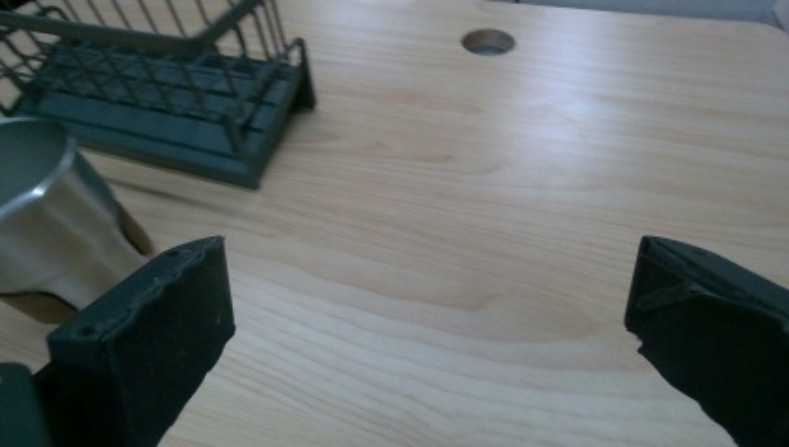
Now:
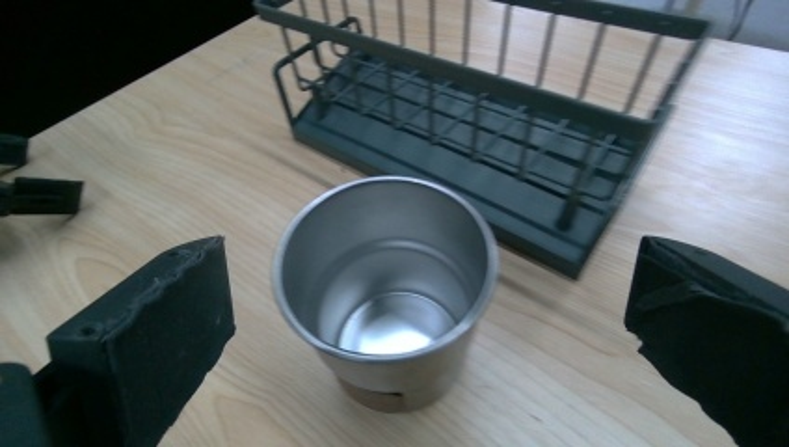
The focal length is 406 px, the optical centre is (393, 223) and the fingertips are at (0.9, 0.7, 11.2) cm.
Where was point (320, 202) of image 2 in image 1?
out of view
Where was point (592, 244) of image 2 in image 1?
[266, 159]
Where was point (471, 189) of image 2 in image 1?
[175, 139]
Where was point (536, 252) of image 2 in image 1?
[218, 174]
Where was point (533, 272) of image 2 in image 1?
[221, 192]
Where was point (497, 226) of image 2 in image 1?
[189, 162]
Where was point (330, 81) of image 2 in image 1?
[42, 70]
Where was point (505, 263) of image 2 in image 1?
[200, 191]
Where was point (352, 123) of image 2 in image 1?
[67, 104]
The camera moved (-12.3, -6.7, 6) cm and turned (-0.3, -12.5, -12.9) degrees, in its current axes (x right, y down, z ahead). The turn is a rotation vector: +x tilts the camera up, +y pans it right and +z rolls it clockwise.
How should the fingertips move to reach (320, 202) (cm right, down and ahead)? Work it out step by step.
In image 1: out of view, so can't triangulate
Depth by eye ≈ 16.3 cm
Right of the camera = (x − centre x) × depth / focal length = (320 − 393) × 16.3 / 406 = -2.9 cm
Down from the camera = (y − centre y) × depth / focal length = (202 − 223) × 16.3 / 406 = -0.8 cm
From the fingertips = (right, down, depth) − fingertips = (-2.9, -0.8, 16.3) − (0.9, 0.7, 11.2) = (-3.8, -1.5, 5.1) cm
Would closing now pinch that exact spot? no
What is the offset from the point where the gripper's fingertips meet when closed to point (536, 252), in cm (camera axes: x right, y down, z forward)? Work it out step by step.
In image 1: (218, 174)
Lens distortion: small
Without the rotation = (218, 174) rotated by (0.3, 12.5, 12.9) degrees = (329, 149)
Parallax in x = 329 − 536 = -207 px
Pixels from centre = 329 − 393 = -64 px
Depth = (focal length × move right − pixels from centre × move ahead) / parallax = (406 × (-12.3) − (-64) × 6) / (-207) = (-4993.8 − (-384)) / (-207) = -4609.8 / (-207) = 22.3 cm
Right of the camera = (x − centre x) × depth / focal length = (536 − 393) × 22.3 / 406 = 7.9 cm
Down from the camera = (y − centre y) × depth / focal length = (252 − 223) × 22.3 / 406 = 1.6 cm
From the fingertips = (right, down, depth) − fingertips = (7.9, 1.6, 22.3) − (0.9, 0.7, 11.2) = (7.0, 0.9, 11.1) cm
Would closing now pinch that exact spot? no
